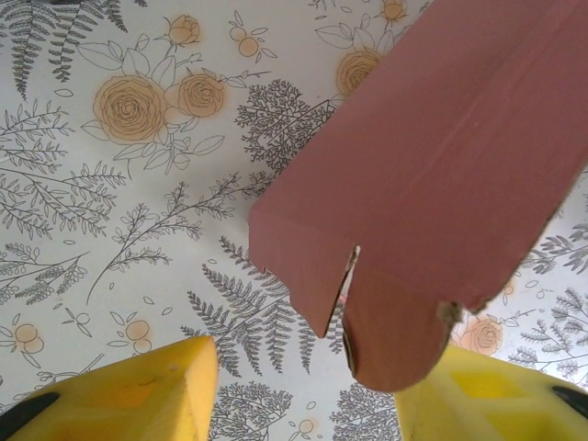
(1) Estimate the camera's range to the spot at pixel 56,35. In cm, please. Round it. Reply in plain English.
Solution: Somewhere near 20 centimetres.
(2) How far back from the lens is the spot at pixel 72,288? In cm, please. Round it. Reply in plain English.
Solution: Estimated at 20 centimetres.
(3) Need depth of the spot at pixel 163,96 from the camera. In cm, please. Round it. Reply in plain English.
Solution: Around 21 centimetres.
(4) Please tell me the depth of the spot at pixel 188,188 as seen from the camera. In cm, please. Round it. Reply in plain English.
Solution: It's about 21 centimetres away.
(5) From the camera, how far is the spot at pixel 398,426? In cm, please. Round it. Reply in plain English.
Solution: Roughly 24 centimetres.
